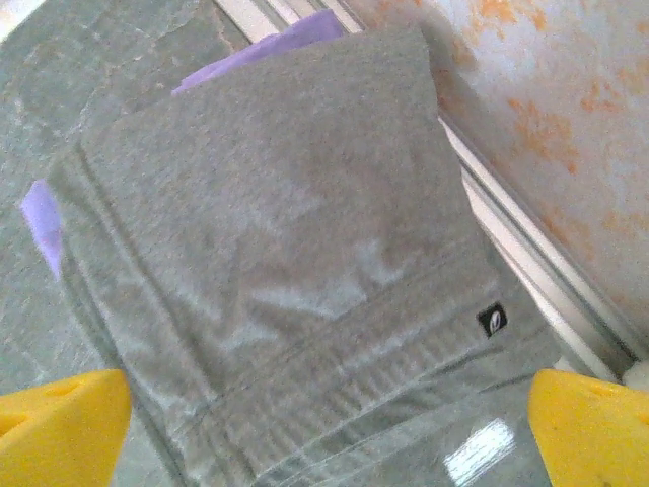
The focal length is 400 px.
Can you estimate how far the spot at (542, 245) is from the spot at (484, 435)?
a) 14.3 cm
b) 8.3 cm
a
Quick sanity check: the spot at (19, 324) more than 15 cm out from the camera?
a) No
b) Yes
b
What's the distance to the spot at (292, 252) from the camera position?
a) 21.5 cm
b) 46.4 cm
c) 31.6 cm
a
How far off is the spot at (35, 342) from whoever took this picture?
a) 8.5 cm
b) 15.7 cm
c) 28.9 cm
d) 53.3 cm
c
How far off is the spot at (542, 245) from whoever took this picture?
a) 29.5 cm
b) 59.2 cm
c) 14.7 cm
a
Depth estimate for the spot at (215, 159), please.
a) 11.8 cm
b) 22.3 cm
b
